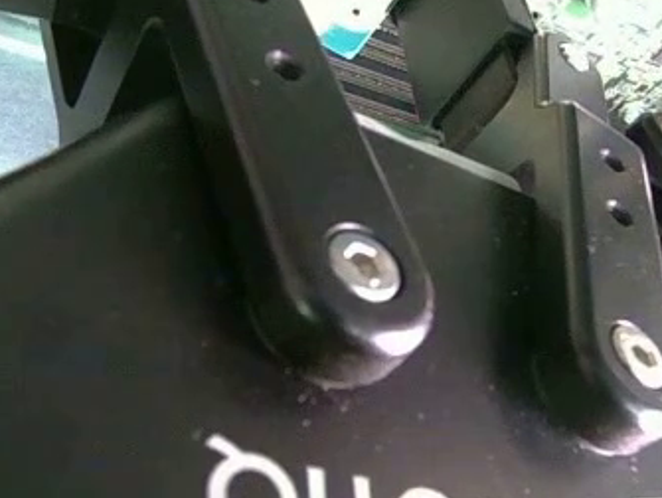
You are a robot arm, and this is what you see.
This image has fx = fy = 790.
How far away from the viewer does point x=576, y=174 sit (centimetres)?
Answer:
Approximately 10.6 centimetres.
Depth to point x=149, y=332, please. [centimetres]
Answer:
Approximately 6.7 centimetres.
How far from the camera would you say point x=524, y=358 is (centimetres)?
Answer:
Approximately 8.8 centimetres.
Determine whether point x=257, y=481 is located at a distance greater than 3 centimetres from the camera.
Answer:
Yes.
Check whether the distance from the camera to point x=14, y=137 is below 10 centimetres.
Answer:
No.
